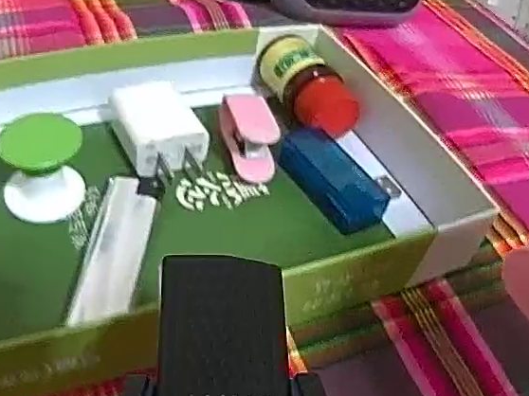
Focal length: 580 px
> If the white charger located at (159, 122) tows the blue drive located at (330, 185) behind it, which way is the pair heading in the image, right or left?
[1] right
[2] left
[2]
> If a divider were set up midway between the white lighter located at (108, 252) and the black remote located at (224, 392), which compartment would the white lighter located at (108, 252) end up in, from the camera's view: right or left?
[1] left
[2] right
[1]
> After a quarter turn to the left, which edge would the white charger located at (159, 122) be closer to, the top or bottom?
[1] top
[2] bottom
[2]
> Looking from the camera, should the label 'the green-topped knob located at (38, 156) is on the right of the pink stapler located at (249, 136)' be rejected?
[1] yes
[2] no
[1]
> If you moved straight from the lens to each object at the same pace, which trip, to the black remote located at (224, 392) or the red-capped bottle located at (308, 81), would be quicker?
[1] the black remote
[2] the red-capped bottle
[1]
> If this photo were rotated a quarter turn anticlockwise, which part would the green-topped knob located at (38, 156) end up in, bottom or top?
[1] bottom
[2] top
[1]
